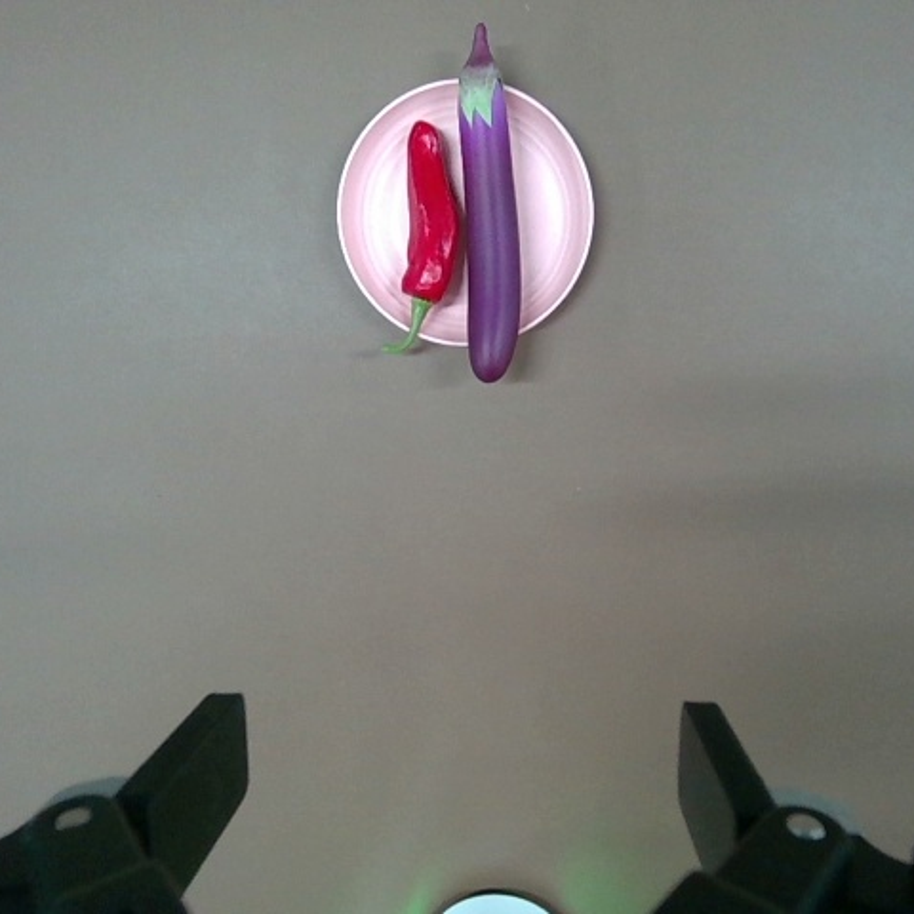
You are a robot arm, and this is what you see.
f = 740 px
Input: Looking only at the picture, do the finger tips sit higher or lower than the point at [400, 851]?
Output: higher
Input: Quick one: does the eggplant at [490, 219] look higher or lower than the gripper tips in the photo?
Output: higher
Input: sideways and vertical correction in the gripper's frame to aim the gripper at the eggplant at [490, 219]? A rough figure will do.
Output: left by 1 cm and up by 21 cm
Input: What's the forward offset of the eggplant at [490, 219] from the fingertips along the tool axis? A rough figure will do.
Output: 39 cm
